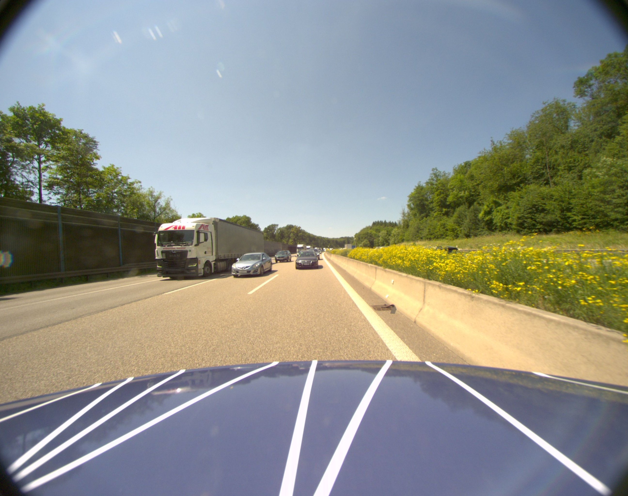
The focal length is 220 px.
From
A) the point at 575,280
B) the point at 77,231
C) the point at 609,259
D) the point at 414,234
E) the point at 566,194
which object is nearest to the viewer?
the point at 575,280

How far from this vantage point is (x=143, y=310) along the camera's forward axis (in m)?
6.70

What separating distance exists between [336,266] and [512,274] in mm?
16881

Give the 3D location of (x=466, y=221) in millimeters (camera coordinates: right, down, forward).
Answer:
(29275, -5635, 42644)

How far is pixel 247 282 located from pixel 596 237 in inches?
1271

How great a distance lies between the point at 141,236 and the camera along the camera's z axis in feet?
64.8

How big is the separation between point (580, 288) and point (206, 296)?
941cm

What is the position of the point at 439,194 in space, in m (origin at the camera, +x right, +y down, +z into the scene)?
(30.65, -13.88, 54.55)

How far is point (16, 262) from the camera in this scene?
11.4 meters

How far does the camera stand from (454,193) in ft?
157

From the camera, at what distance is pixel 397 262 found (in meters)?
6.96

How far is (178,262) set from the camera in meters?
12.9

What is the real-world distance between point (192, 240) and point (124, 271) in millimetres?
6375

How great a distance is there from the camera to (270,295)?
26.6ft

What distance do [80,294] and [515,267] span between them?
15.3 m

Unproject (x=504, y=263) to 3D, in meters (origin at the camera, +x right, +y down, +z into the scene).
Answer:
(2.85, 0.20, 3.31)

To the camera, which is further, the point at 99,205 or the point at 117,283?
the point at 99,205

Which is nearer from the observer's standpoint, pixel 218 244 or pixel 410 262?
pixel 410 262

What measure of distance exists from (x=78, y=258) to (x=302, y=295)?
16440 millimetres

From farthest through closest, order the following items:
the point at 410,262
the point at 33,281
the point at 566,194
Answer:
1. the point at 566,194
2. the point at 33,281
3. the point at 410,262

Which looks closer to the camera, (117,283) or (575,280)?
(575,280)

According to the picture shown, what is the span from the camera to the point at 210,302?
7.37 meters

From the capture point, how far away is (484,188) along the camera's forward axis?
45657 millimetres
